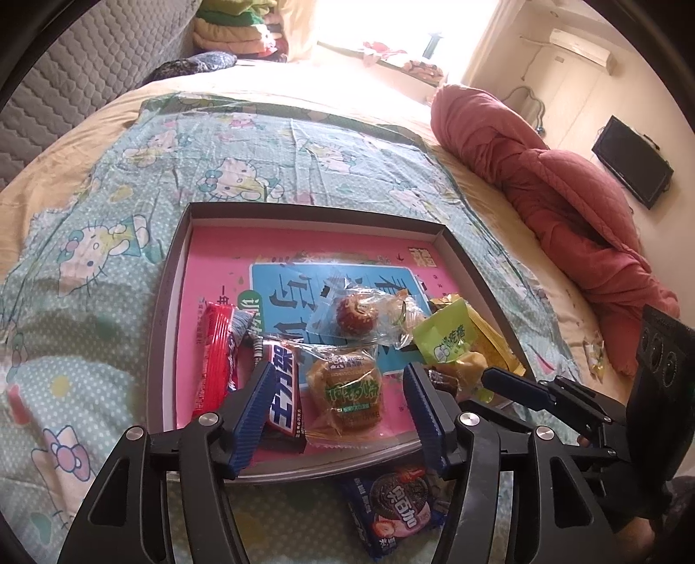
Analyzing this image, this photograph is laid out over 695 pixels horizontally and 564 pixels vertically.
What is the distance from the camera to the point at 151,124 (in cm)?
31.6

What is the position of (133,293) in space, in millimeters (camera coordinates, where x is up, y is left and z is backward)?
(3, 162, -162)

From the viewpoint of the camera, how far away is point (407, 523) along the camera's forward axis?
0.378ft

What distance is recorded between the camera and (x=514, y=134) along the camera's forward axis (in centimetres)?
54.8

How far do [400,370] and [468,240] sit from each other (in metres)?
0.274

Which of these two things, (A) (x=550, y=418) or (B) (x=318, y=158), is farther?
(B) (x=318, y=158)

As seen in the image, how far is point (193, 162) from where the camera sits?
287mm

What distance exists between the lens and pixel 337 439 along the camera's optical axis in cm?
13.7

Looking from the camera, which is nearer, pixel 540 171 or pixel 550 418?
pixel 550 418

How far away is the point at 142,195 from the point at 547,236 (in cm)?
81.5

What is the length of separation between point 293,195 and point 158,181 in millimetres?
175

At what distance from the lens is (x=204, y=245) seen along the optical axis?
214 mm

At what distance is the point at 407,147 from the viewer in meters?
0.562

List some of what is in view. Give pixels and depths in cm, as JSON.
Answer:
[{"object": "green label", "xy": [348, 391], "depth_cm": 14.9}, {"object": "tray", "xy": [174, 278], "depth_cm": 17.3}]

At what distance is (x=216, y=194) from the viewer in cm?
26.5

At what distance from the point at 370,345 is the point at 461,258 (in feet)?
0.598

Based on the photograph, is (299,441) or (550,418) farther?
(550,418)

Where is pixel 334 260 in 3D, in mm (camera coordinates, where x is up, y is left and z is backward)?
(35, 7, -254)
